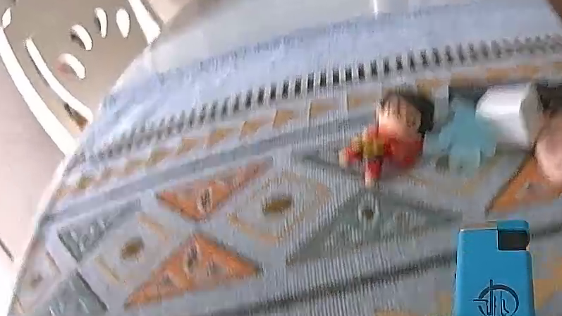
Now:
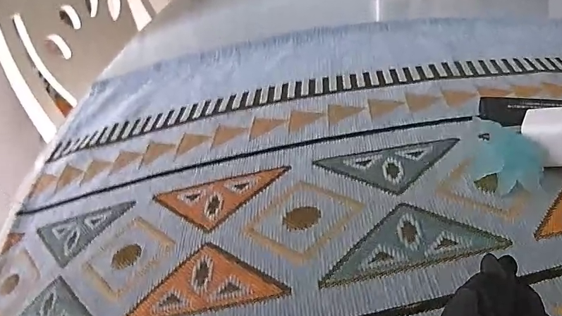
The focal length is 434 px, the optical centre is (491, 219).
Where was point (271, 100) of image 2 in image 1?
[262, 100]
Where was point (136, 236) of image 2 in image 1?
[140, 231]
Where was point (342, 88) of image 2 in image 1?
[325, 84]
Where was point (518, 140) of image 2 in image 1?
[473, 121]
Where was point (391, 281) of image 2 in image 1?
[348, 257]
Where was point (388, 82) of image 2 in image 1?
[368, 74]
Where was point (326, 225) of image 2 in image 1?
[297, 210]
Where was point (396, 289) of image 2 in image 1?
[351, 264]
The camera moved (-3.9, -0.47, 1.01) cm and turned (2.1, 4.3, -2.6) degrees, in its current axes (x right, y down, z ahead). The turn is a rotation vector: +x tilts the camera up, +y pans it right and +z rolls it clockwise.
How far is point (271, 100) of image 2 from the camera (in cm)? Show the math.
In image 1: (262, 100)
Lens distortion: too large to triangulate
Depth by eye ≈ 26.8 cm
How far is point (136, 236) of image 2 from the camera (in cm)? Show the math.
In image 1: (140, 231)
Lens distortion: too large to triangulate
Depth by eye ≈ 16.7 cm
